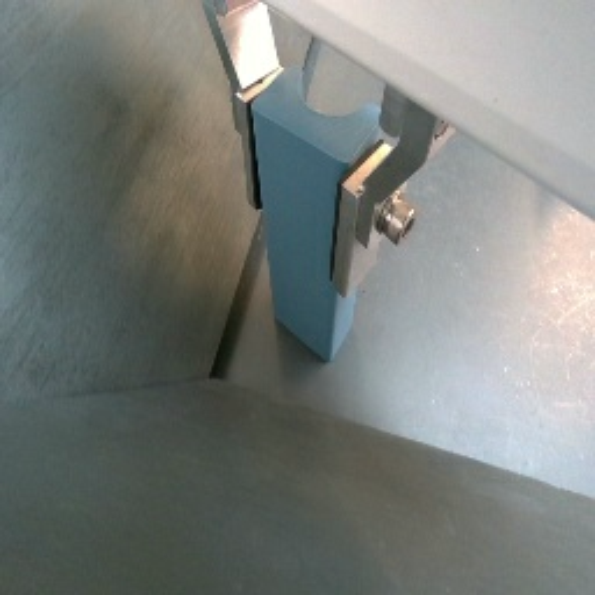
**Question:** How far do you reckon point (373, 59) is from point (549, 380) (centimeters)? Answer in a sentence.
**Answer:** Point (373, 59) and point (549, 380) sit about 16.8 cm from each other.

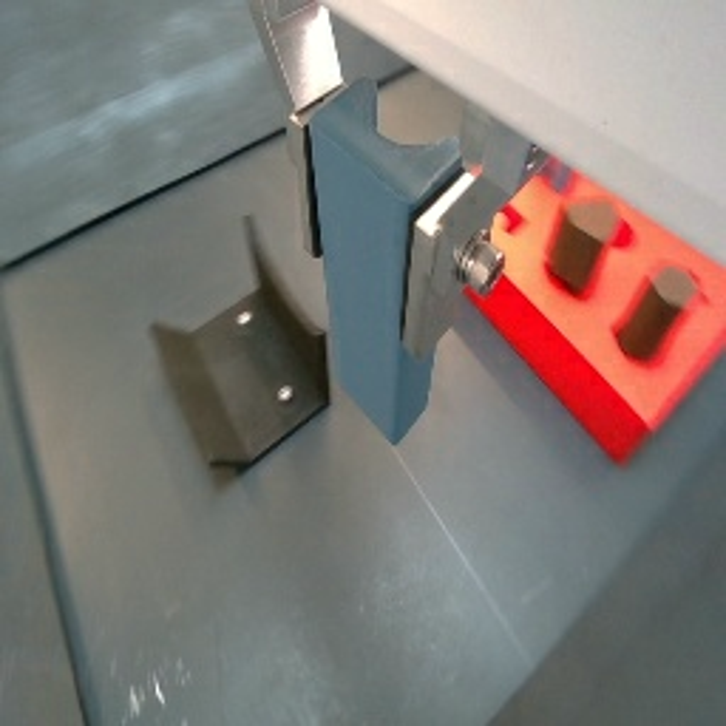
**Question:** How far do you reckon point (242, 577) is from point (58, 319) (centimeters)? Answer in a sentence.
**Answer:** Point (242, 577) and point (58, 319) sit about 27.5 cm from each other.

